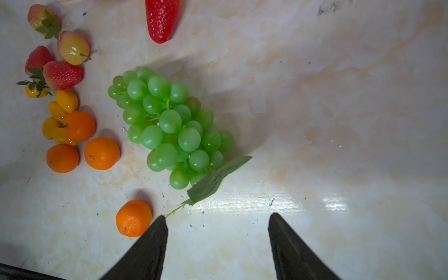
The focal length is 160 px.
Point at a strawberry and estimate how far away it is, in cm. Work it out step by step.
Position in the image: (162, 10)
Endpoints: (147, 21), (176, 21)
Span in pixels = 176 − 147 = 29 px
Real span ≈ 3.3 cm
Distance from the camera = focal length × real span / span in pixels = 160 × 3.3 / 29 = 18.2 cm
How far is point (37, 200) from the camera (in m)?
0.320
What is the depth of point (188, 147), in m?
0.131
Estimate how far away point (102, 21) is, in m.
0.237
